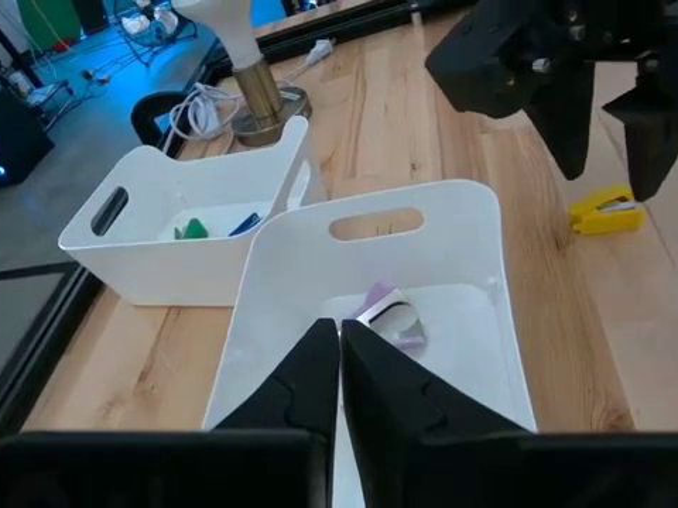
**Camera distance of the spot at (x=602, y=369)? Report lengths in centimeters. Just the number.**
24.5

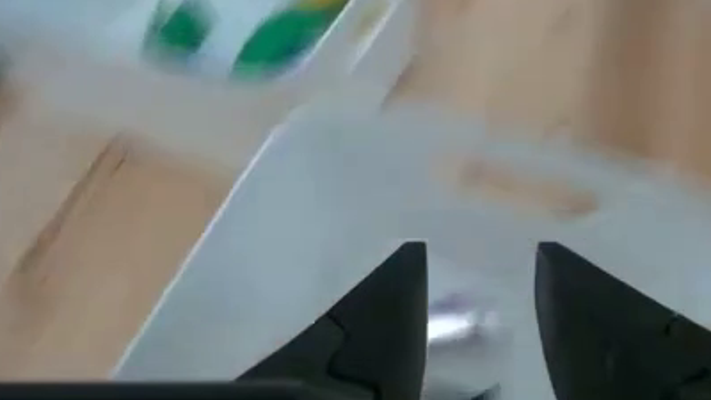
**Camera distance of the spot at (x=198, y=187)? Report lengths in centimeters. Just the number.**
27.6

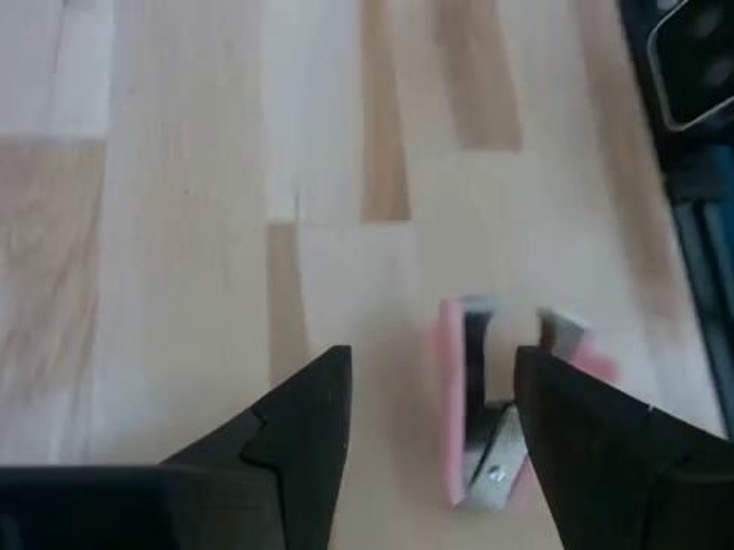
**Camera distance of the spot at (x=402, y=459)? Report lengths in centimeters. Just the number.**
13.3

